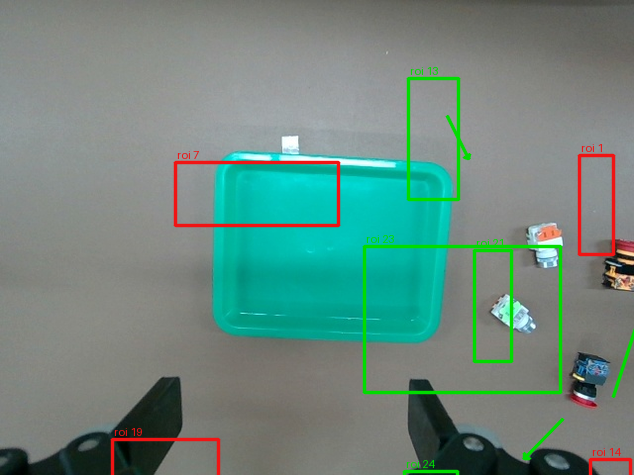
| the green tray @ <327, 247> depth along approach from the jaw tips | 416 millimetres. |
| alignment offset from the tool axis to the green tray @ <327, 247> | 20 millimetres right, then 17 millimetres up. |
